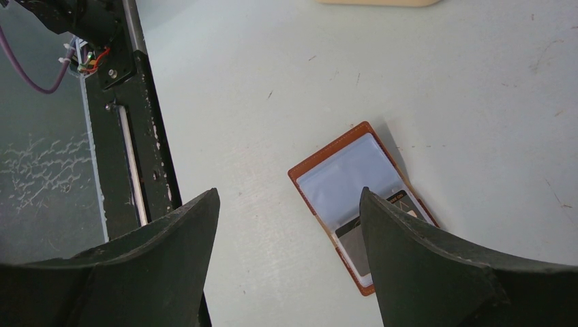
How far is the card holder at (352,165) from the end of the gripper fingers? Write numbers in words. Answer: seven inches
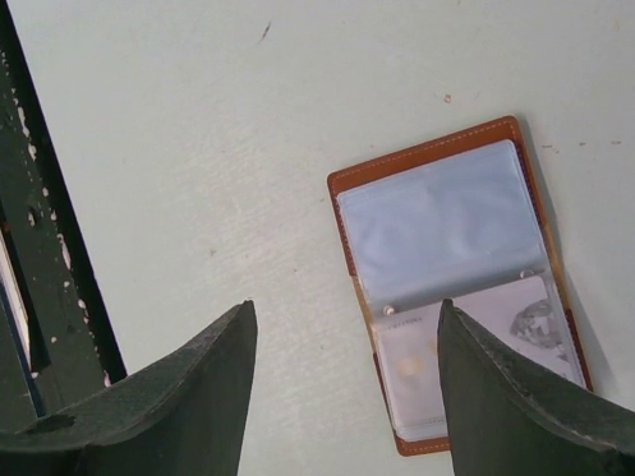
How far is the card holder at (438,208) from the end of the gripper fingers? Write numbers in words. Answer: six inches
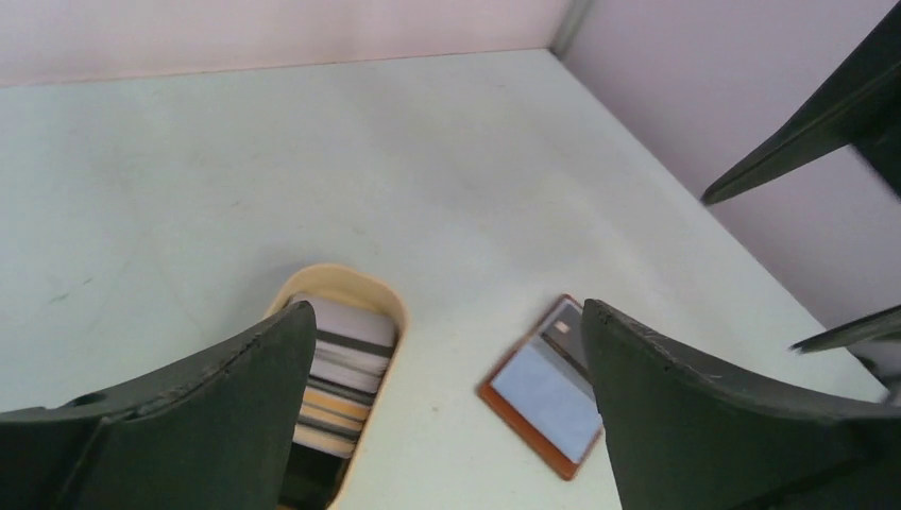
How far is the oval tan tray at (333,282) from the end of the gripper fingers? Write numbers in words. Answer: ten inches
